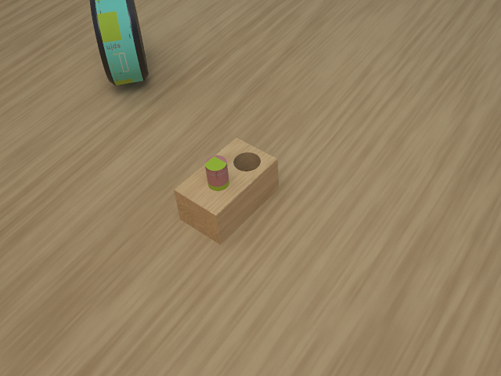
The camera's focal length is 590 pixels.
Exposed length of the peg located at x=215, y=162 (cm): 2.0 cm
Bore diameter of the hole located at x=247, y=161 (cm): 2.0 cm
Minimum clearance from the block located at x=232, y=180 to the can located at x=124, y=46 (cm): 12.5 cm
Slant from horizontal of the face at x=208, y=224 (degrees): 90 degrees
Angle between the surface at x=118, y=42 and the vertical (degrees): 23 degrees
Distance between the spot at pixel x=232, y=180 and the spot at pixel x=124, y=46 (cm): 16.8 cm
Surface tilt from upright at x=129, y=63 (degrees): 3 degrees
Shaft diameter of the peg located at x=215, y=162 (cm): 1.5 cm
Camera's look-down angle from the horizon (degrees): 46 degrees
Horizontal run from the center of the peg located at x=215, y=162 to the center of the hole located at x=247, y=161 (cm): 2.8 cm
